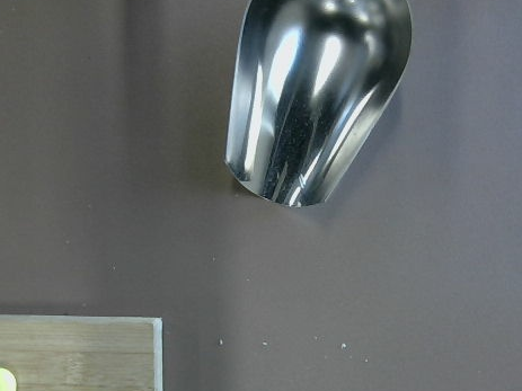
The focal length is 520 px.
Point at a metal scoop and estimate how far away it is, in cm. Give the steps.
Pixel: (324, 46)
Edges: (234, 76), (391, 96)
Apparent span = √((391 − 234)² + (96 − 76)²) = 158 px
Physical span ≈ 9.3 cm
Depth = focal length × physical span ÷ apparent span = 520 × 9.3 ÷ 158 = 30.6 cm
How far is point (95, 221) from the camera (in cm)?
35.0
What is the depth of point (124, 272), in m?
0.35
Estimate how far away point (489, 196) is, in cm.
33.6
